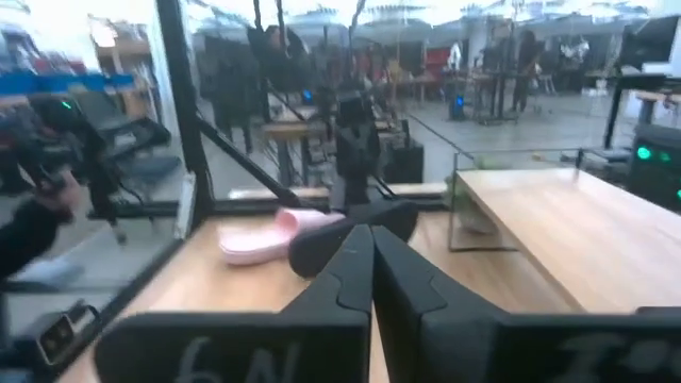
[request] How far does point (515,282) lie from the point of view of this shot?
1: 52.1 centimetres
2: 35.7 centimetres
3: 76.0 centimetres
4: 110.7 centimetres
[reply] 1
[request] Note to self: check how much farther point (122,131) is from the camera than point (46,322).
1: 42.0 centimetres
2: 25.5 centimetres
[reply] 1
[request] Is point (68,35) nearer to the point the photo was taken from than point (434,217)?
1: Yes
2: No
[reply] 2
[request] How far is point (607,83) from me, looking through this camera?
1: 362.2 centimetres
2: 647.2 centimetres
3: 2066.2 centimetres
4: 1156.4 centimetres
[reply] 1
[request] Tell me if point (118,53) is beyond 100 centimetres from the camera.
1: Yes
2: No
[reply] 1
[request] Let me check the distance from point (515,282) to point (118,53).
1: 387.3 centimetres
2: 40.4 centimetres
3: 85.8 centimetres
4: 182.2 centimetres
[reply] 1
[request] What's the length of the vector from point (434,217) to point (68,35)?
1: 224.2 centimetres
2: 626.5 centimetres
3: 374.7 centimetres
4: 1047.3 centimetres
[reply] 3
